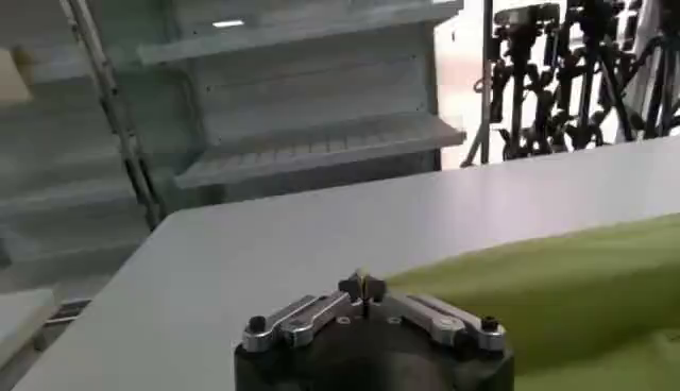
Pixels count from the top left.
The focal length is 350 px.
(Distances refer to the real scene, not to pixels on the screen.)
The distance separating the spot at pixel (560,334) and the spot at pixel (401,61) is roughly 1.24 meters.
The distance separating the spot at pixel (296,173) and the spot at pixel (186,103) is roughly 0.48 meters.
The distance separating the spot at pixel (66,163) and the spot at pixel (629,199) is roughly 1.65 meters.
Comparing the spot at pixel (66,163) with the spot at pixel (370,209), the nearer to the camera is the spot at pixel (370,209).
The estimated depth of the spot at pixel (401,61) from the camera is 1.32 meters.
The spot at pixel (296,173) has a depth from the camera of 1.42 meters.
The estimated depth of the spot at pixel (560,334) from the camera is 0.26 meters.
